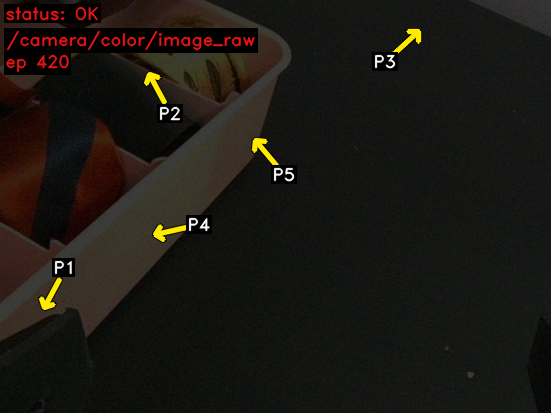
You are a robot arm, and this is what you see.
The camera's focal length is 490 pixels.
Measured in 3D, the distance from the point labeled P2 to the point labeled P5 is 8 cm.
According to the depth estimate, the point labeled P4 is 23 cm from the camera.
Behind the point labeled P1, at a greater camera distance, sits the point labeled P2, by 9 cm.
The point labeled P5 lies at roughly 30 cm from the camera.
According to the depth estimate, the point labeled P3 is 52 cm from the camera.
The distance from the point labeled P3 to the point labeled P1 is 48 cm.
